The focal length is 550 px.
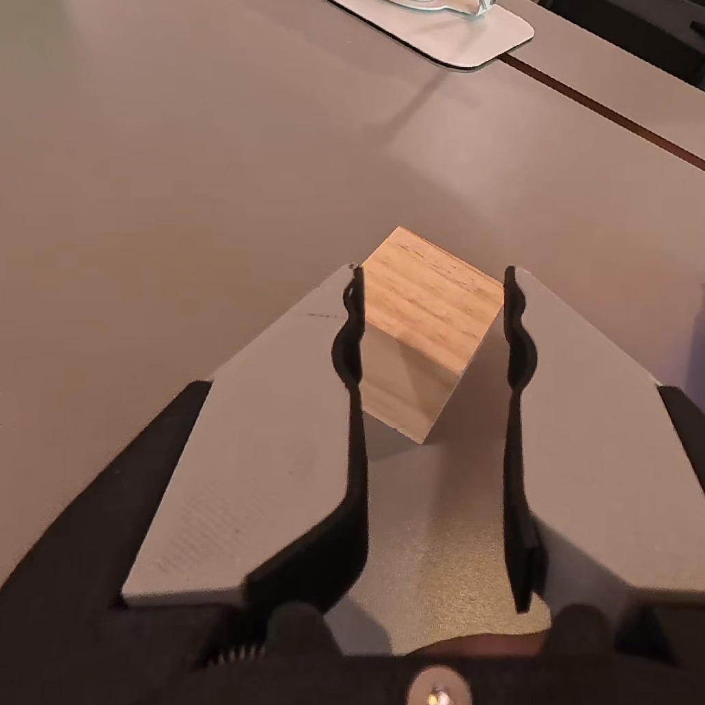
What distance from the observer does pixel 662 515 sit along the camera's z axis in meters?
0.07

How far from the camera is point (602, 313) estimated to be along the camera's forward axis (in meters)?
0.28

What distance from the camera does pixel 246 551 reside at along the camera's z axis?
2.79 inches

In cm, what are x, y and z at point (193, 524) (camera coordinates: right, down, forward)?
(-1.9, 2.1, 7.5)

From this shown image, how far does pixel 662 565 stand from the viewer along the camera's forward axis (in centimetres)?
6.2

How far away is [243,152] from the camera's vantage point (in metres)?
0.30

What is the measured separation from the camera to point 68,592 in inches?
2.74

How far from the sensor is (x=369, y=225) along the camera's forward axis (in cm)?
28.7

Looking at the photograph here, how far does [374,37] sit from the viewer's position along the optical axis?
42.1 cm

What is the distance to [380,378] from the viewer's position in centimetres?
19.0
